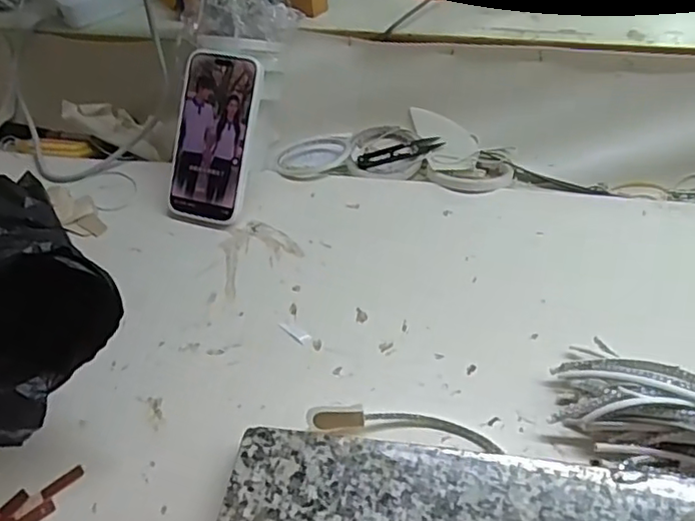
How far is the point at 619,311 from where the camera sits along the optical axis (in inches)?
20.74

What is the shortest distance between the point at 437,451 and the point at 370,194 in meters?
0.305

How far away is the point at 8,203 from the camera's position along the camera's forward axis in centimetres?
44.0

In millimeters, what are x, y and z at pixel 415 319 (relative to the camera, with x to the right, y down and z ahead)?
(59, 51, 534)

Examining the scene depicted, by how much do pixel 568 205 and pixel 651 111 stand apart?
0.158 m

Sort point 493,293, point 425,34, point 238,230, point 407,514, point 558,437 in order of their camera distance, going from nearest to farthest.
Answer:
point 407,514 < point 558,437 < point 493,293 < point 238,230 < point 425,34

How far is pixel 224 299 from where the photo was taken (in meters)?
0.564

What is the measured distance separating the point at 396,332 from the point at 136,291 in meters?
0.248

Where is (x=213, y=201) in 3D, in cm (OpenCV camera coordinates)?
(-13.6, -6.0, 62.7)

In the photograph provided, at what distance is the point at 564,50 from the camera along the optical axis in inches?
26.38

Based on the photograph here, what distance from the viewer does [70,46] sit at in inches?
31.94

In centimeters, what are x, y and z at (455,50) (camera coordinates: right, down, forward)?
(12.0, -23.4, 68.9)

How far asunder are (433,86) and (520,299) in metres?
0.298

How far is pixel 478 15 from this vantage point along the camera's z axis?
2.355ft

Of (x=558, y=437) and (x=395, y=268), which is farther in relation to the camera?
(x=395, y=268)

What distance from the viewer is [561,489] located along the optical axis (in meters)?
0.396

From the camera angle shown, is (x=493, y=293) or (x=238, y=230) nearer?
(x=493, y=293)

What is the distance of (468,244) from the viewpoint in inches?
23.15

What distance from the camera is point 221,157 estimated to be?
2.043ft

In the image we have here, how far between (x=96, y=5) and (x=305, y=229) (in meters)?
0.468

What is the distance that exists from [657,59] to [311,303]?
447 millimetres

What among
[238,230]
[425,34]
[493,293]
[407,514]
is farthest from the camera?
[425,34]
